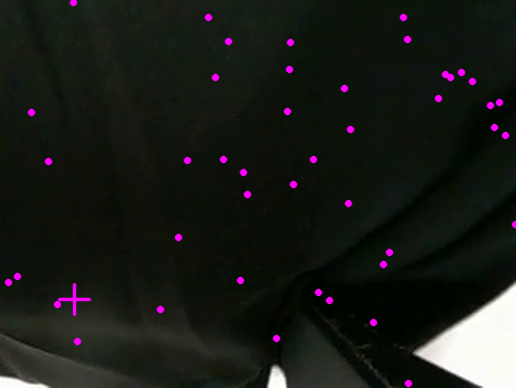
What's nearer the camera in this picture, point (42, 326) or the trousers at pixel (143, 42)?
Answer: The trousers at pixel (143, 42).
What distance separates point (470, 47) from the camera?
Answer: 11.6 cm.
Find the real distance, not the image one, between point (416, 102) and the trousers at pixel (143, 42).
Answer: 4.3 cm.
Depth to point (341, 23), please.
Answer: 11.2 cm.
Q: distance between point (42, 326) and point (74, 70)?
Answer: 5.5 cm.
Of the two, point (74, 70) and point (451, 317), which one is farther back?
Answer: Point (451, 317).
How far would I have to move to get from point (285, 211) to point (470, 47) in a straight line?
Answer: 3.8 cm.
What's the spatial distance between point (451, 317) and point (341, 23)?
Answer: 6.1 cm.
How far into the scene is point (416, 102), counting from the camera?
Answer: 12.0 cm.
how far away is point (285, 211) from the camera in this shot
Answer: 12.8 cm.
